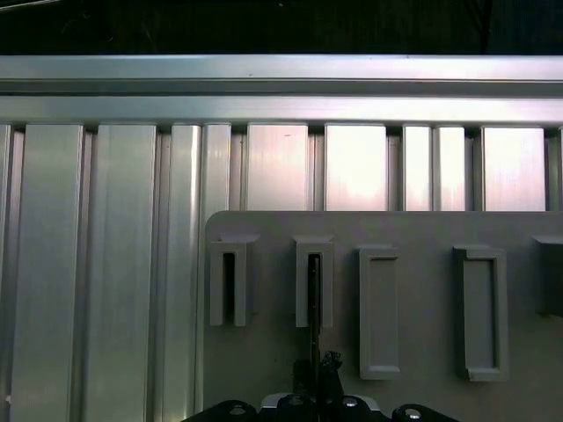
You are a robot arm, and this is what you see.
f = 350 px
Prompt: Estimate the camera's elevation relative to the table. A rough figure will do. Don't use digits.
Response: Seventeen centimetres.

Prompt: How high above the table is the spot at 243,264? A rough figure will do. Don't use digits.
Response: Three centimetres.

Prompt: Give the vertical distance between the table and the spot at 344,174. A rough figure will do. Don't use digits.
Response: Zero centimetres.

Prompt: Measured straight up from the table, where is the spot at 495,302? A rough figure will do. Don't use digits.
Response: Two centimetres.

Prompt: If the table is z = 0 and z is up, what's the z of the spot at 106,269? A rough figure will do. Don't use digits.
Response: Zero centimetres.

